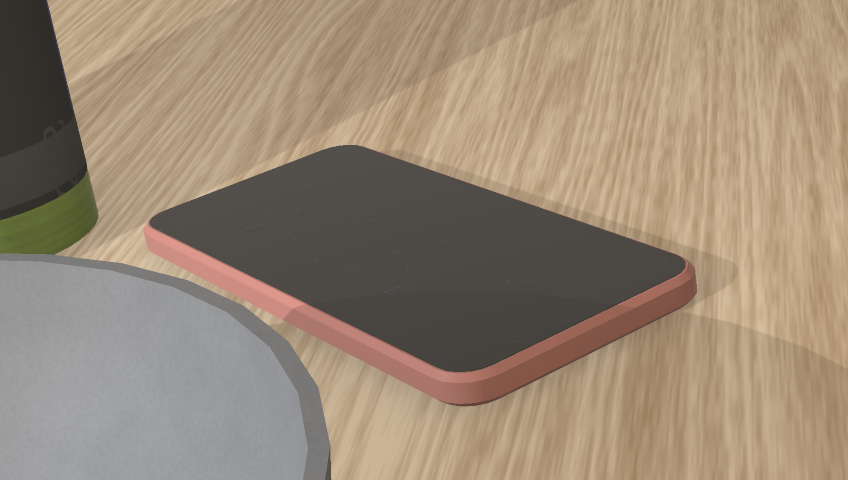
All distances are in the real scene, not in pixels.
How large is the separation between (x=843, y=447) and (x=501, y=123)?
8.67 inches

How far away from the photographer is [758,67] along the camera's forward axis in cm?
54.5

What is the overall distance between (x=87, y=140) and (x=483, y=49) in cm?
13.8

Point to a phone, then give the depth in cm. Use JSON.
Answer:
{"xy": [422, 270], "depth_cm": 42.1}

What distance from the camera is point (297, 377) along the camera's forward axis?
0.834 ft

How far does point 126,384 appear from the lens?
0.305 m

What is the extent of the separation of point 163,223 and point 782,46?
211 millimetres

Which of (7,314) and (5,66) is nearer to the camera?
(7,314)

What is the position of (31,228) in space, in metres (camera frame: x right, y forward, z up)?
(-0.108, 0.484, 0.003)

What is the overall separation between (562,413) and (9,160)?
189 mm

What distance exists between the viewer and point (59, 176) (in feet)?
1.601

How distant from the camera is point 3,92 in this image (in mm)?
470

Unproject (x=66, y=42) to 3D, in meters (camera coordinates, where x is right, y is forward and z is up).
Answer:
(-0.143, 0.702, 0.079)

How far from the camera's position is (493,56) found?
59.8cm

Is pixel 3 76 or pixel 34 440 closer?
pixel 34 440

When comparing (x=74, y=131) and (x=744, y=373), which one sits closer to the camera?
(x=744, y=373)

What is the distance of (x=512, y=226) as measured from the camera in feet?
1.435

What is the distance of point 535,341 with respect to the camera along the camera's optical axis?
0.377 metres
